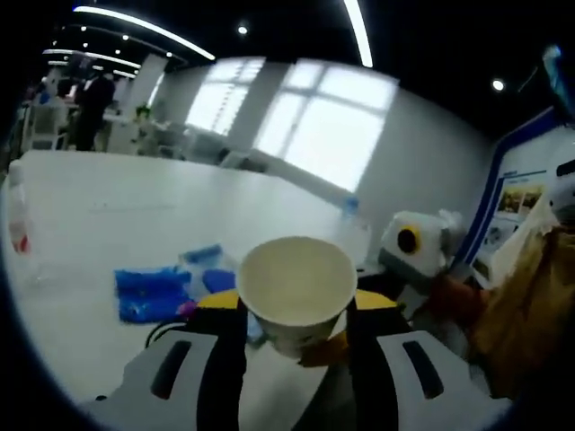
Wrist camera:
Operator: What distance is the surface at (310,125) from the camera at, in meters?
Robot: 2.48 m
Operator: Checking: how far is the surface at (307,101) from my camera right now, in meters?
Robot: 2.47 m
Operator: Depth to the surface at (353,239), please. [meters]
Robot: 1.02 m
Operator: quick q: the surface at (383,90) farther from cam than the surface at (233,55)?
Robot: no
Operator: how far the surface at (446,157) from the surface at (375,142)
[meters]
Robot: 0.99 m
